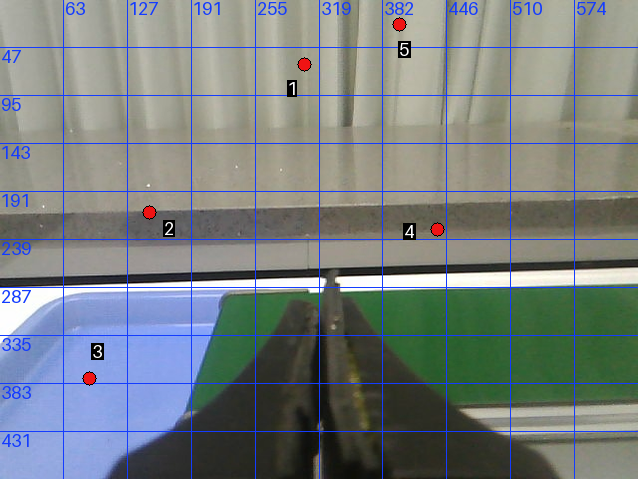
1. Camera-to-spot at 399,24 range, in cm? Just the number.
107.0
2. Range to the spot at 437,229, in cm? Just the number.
61.0
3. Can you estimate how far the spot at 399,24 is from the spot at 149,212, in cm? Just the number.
73.4
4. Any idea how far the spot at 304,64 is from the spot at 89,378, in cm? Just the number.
83.1
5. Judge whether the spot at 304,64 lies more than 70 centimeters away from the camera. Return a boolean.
True
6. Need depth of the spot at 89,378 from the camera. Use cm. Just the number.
44.0
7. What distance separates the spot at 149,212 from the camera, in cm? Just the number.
59.7
